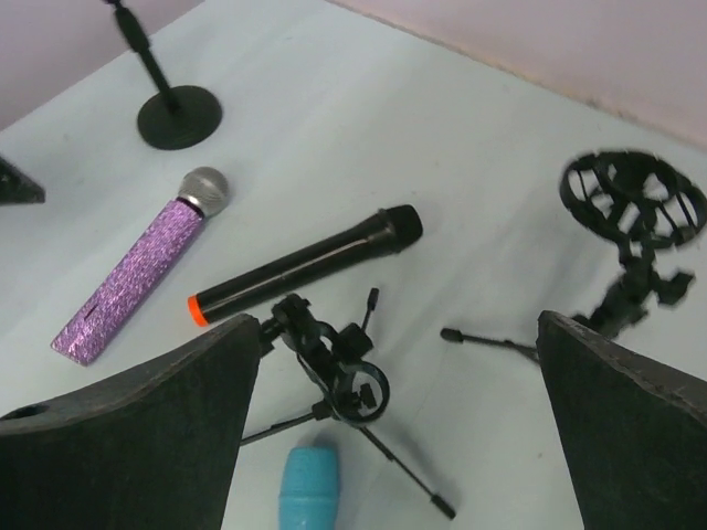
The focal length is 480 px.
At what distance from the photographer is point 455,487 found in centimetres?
38.2

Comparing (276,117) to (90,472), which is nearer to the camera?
(90,472)

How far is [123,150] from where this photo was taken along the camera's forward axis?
637 mm

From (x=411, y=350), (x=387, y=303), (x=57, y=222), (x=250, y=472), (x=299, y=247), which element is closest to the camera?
(x=250, y=472)

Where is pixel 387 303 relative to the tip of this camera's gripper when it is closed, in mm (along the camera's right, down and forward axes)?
(21, 21, 329)

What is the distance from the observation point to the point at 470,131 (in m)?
0.588

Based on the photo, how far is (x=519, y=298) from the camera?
18.17 inches

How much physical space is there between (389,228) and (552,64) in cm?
35.3

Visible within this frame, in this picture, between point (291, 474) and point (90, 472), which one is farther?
point (291, 474)

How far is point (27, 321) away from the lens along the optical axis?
519 mm

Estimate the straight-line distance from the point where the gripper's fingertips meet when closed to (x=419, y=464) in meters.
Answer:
0.292

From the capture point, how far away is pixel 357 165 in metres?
0.579

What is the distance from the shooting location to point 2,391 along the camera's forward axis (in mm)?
480

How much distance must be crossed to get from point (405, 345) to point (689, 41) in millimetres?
452

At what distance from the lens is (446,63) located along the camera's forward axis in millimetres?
662

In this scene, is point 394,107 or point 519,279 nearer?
point 519,279

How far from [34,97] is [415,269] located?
643 millimetres

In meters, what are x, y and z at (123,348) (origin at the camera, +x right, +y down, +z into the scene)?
(-0.225, 0.082, 0.488)

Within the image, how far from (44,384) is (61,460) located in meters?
0.492

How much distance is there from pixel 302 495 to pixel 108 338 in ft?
0.838

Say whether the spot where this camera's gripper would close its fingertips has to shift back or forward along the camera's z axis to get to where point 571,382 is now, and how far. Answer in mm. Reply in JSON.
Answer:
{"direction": "back", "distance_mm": 33}

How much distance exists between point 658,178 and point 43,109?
0.764 meters

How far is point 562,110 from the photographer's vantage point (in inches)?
23.23

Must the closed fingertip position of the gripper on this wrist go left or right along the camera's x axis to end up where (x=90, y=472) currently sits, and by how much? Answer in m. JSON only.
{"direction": "left", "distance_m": 0.052}

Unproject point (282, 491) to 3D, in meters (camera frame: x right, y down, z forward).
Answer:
(-0.053, 0.173, 0.366)

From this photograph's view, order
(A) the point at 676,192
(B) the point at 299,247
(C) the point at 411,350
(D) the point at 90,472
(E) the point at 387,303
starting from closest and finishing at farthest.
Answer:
(D) the point at 90,472 < (A) the point at 676,192 < (C) the point at 411,350 < (E) the point at 387,303 < (B) the point at 299,247

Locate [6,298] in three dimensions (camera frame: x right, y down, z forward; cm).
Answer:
(-36.6, 3.6, 53.7)
